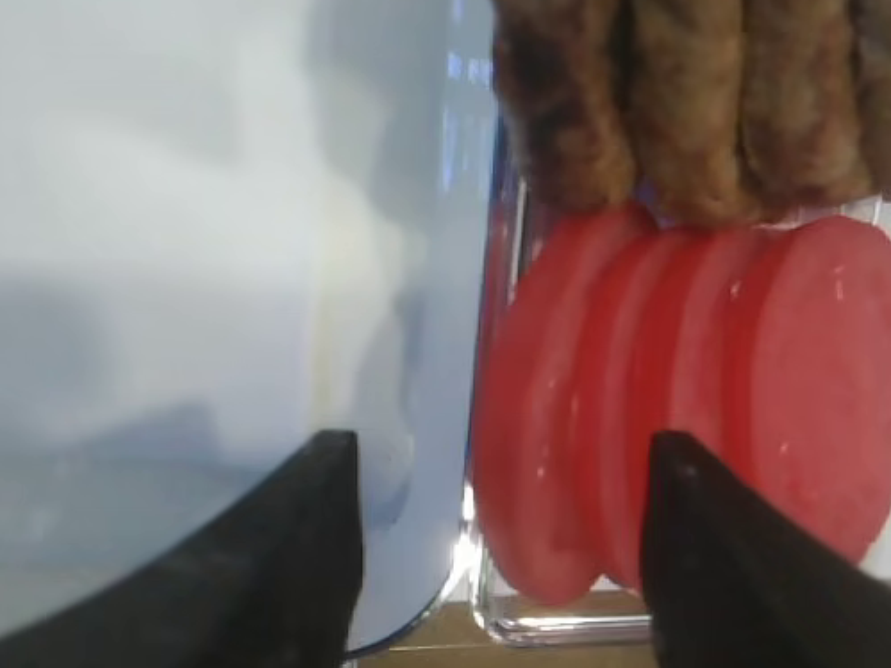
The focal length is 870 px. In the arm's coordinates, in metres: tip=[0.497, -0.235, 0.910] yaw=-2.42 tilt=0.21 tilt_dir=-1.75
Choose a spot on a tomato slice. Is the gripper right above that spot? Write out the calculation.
Tomato slice: at (522, 474)
Going straight down, the gripper lands at: (480, 429)
Error right in the image ≈ 0.007 m
Error up in the image ≈ -0.007 m
Image right, in the arm's axes = (cos(yaw), sin(yaw)) = (cos(-2.42), sin(-2.42)) = (-0.751, -0.661)
Image up, in the arm's axes = (-sin(yaw), cos(yaw)) = (0.661, -0.751)
Move = error right · image right + error up · image up = 0.007 · (-0.751, -0.661) + (-0.007) · (0.661, -0.751) = (-0.010, 0.001) m
New position = tip + move = (0.497, -0.235) + (-0.010, 0.001) = (0.487, -0.234) m
Distance to move = √((-0.010)² + 0.001²) = 0.010 m
Lined up (within 0.02 m)? 0.010 < 0.02, so yes
